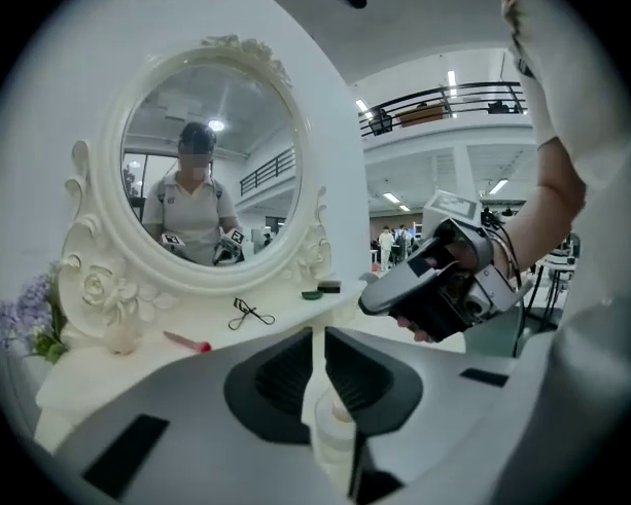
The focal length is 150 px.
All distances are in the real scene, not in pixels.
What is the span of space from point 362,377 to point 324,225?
473 mm

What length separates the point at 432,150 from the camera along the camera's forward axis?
1822 millimetres

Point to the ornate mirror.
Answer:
[207, 152]

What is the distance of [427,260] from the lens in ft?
0.43

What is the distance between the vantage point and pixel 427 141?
1.81 m

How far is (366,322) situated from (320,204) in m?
0.39

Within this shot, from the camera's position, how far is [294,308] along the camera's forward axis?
32.0 centimetres

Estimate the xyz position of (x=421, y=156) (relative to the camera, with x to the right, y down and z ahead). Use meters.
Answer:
(1.809, -1.629, 2.084)

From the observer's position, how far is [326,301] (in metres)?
0.35

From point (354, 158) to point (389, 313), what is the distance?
2.792ft

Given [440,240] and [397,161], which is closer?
[440,240]

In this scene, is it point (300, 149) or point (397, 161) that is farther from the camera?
point (397, 161)

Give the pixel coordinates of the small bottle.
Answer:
(335,424)

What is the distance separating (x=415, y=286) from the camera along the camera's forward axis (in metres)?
0.12

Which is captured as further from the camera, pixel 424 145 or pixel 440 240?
pixel 424 145

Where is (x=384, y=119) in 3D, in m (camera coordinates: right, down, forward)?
(1.356, -2.607, 2.328)

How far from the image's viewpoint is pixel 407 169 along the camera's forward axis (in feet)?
8.76

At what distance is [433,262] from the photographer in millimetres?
131

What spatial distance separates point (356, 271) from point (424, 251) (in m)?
0.65
